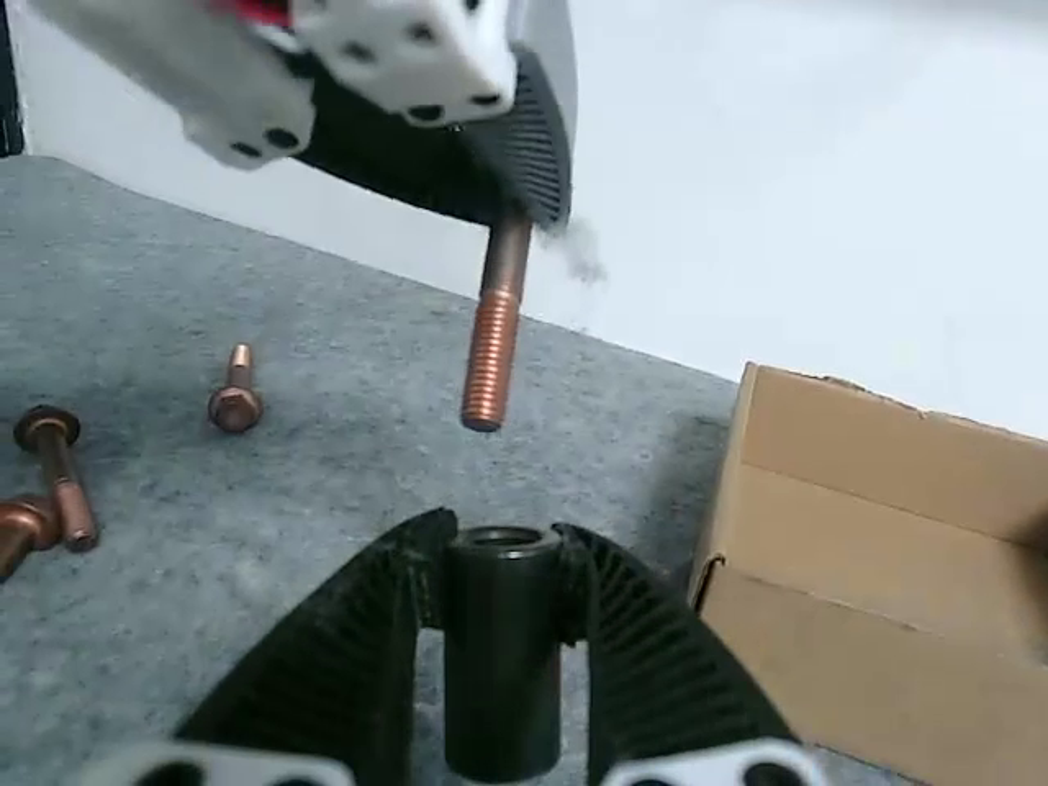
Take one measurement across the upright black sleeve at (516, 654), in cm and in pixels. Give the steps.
Real size ≈ 1.8 cm
Endpoints: (444, 654), (560, 655)
Size in pixels = √((560 − 444)² + (655 − 654)²) = 116 px
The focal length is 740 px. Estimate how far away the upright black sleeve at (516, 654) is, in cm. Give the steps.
Distance = focal length × real size / size in pixels = 740 × 1.8 / 116 = 11.5 cm
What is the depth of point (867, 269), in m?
0.39
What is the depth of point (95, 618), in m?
0.21
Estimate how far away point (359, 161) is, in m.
0.16
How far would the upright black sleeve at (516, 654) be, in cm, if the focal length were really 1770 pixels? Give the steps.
Distance = focal length × real size / size in pixels = 1770 × 1.8 / 116 = 27.5 cm
